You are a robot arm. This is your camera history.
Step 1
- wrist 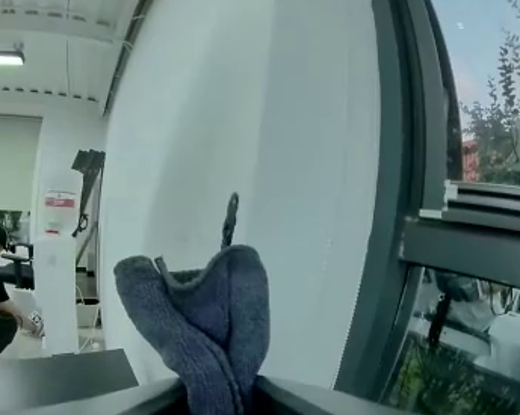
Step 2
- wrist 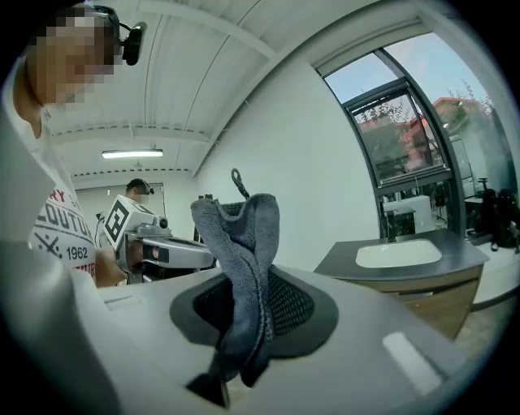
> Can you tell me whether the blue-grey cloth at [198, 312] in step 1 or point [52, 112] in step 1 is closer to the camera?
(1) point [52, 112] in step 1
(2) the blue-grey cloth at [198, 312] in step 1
(2) the blue-grey cloth at [198, 312] in step 1
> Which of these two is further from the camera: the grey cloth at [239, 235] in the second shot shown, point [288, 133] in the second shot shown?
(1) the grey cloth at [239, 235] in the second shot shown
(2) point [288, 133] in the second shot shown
(2) point [288, 133] in the second shot shown
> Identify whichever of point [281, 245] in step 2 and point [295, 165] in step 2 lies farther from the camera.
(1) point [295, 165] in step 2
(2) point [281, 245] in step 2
(2) point [281, 245] in step 2
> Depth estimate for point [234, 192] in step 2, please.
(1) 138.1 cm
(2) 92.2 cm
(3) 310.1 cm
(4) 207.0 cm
(4) 207.0 cm
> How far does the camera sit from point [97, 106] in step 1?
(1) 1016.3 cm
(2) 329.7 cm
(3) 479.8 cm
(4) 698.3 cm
(2) 329.7 cm
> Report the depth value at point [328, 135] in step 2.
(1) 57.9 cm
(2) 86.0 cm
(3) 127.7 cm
(2) 86.0 cm
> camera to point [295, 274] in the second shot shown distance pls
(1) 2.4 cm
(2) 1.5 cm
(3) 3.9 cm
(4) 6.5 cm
(4) 6.5 cm
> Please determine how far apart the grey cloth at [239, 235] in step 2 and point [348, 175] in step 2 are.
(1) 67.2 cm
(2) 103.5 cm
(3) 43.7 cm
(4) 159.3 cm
(2) 103.5 cm
